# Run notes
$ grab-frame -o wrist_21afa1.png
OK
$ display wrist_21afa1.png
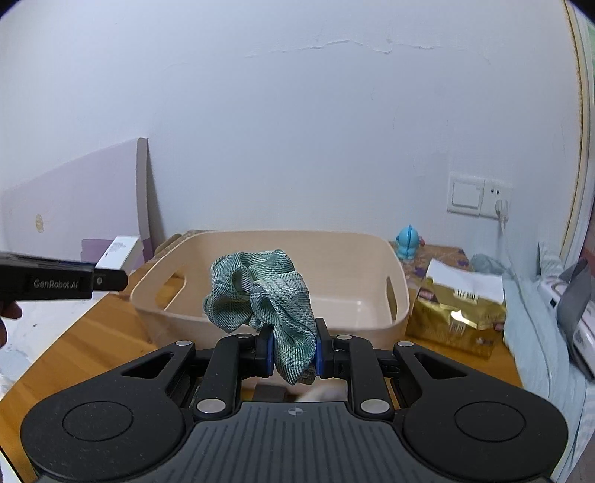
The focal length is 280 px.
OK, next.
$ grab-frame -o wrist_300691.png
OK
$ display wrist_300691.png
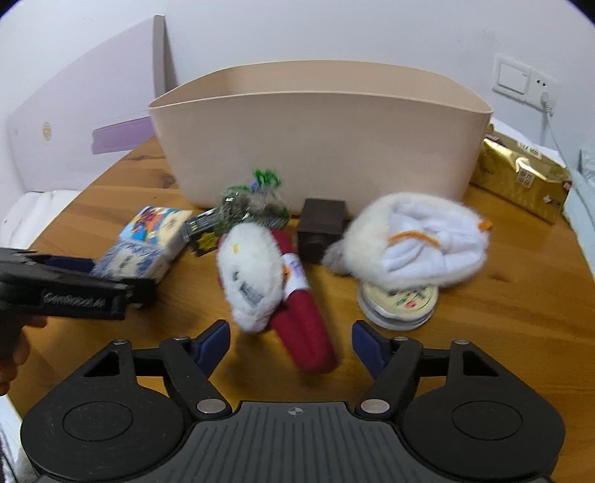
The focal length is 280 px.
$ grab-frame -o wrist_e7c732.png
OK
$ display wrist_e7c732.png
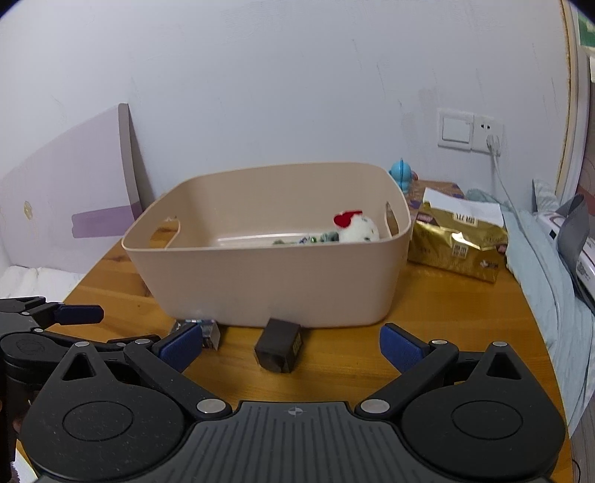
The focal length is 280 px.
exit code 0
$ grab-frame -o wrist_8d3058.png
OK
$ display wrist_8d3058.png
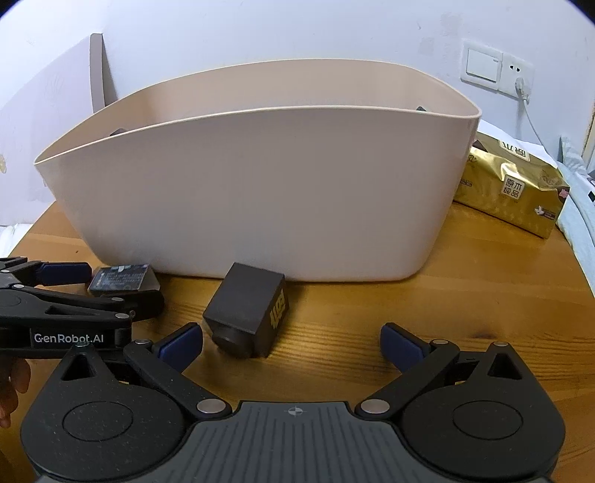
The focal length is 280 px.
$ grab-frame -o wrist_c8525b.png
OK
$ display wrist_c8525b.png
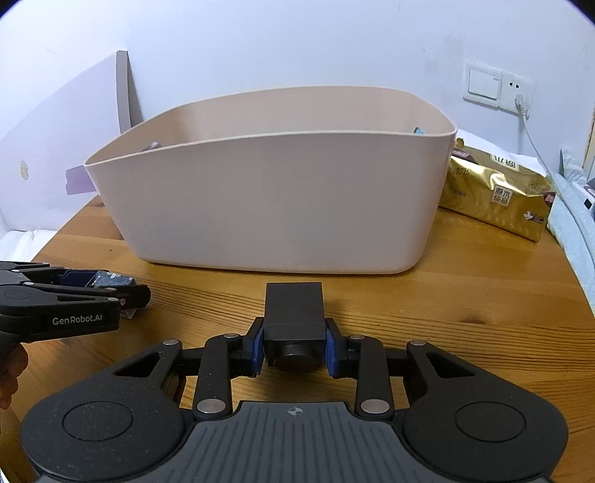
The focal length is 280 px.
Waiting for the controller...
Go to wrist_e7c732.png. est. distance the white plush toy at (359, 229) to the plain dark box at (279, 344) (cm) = 15.7
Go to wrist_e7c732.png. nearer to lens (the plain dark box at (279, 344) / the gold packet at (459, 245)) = plain dark box
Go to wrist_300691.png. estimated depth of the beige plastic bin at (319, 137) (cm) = 17.4
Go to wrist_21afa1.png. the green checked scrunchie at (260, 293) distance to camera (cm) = 11.8
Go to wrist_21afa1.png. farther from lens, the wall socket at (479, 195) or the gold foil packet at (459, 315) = wall socket
